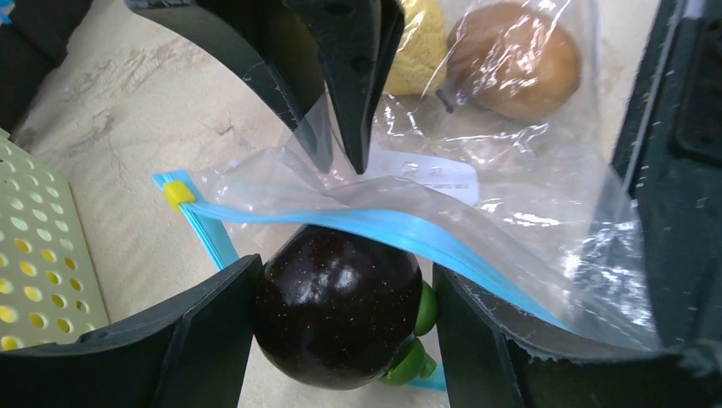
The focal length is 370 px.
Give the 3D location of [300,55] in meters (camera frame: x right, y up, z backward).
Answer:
(-0.026, 0.060, -0.146)

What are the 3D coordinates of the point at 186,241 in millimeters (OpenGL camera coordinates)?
(-118, -24, -241)

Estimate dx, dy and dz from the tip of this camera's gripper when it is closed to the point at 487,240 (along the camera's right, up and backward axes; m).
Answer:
(0.078, 0.004, -0.066)

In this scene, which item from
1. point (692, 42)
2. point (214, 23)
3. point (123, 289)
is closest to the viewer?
point (214, 23)

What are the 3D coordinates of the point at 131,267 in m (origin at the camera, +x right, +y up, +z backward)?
(-0.152, -0.040, -0.236)

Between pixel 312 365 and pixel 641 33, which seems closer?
pixel 312 365

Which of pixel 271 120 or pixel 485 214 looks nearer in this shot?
pixel 485 214

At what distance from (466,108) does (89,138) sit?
0.951 feet

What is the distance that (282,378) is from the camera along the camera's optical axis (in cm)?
19.8

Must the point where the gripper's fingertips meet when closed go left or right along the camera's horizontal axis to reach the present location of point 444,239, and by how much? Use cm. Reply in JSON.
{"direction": "right", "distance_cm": 3.2}

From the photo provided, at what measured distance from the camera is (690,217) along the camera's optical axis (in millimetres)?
208

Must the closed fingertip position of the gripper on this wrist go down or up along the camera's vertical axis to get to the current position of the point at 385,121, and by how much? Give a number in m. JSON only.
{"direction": "up", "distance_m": 0.081}

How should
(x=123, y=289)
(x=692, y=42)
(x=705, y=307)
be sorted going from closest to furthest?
(x=705, y=307) → (x=123, y=289) → (x=692, y=42)

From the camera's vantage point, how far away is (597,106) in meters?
0.253

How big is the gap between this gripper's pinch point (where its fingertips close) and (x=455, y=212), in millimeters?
98

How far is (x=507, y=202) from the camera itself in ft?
0.749

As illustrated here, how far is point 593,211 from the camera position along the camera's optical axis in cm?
22.0

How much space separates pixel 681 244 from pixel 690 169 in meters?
0.052

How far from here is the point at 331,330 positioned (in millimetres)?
111

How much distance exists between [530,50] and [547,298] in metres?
0.143

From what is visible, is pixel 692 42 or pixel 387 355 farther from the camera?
pixel 692 42

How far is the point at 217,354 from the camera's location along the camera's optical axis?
9.8 centimetres

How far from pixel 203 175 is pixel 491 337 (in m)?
0.228

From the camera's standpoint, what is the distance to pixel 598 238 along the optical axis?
0.212 m

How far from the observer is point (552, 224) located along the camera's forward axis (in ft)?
0.721

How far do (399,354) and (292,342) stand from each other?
0.035 m

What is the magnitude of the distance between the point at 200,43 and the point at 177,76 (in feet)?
0.754
